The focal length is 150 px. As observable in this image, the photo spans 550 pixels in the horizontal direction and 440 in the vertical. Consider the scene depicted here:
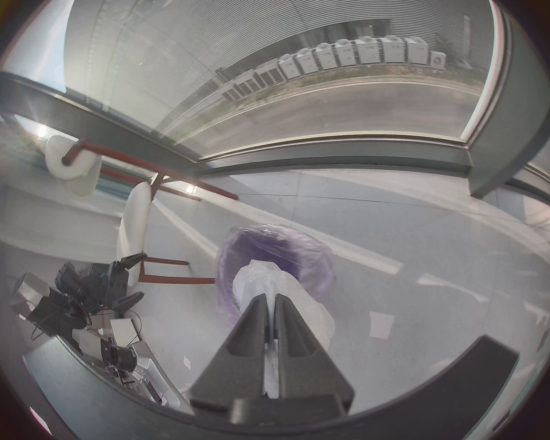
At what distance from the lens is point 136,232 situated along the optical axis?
0.37 meters

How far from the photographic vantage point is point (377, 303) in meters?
0.40

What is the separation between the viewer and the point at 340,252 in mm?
493

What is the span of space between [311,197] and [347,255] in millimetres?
249

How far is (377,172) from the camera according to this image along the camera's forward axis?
18.26 inches

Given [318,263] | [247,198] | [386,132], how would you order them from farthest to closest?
[247,198], [386,132], [318,263]

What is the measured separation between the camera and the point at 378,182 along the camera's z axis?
458 mm

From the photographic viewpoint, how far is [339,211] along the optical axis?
51.7 centimetres

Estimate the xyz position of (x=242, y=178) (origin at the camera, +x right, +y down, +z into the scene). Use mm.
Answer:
(-170, -213, 764)

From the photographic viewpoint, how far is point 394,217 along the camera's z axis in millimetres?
421

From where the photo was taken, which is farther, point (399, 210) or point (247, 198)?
point (247, 198)

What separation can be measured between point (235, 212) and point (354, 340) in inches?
28.96

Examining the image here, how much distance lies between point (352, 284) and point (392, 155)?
43.6cm

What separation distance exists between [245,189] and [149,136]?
2.081 feet

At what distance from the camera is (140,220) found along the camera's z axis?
381 millimetres

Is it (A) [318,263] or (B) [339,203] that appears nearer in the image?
(A) [318,263]

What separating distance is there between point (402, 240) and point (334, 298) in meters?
0.29

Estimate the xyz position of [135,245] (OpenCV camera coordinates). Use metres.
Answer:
(-0.421, 0.080, 0.361)

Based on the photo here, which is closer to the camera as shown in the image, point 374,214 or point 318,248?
point 318,248

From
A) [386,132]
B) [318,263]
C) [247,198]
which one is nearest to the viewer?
[318,263]

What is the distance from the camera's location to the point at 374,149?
42.8cm

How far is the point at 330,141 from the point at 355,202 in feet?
0.78

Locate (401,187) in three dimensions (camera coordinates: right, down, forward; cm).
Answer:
(42.0, -10.5, 41.8)
